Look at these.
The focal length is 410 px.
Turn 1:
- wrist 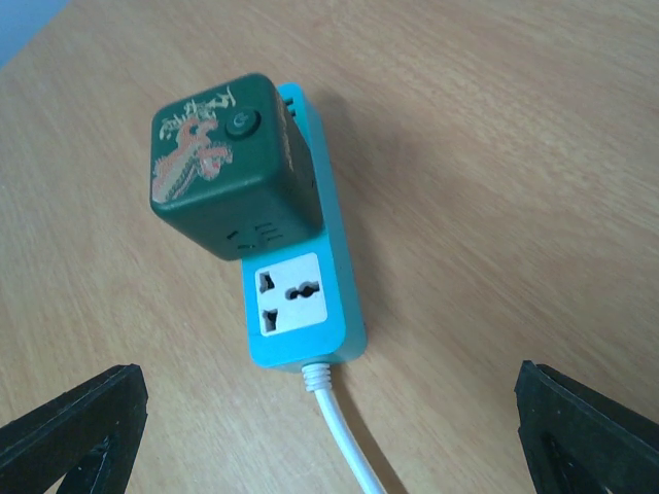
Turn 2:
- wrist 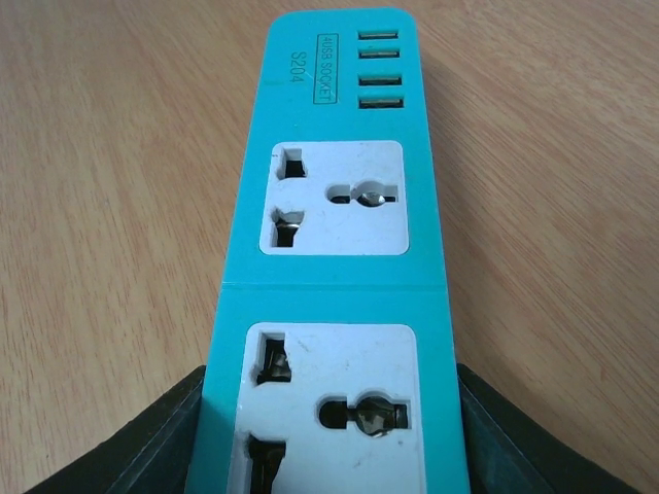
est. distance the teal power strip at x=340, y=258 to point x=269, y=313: 2 centimetres
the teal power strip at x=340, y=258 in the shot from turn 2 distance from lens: 9 centimetres
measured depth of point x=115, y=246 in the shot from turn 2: 14 centimetres
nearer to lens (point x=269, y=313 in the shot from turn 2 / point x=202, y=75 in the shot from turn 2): Point x=269, y=313 in the shot from turn 2
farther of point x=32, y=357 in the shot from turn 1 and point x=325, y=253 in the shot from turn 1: Point x=32, y=357 in the shot from turn 1
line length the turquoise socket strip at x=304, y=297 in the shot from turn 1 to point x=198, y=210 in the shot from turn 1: 7 centimetres
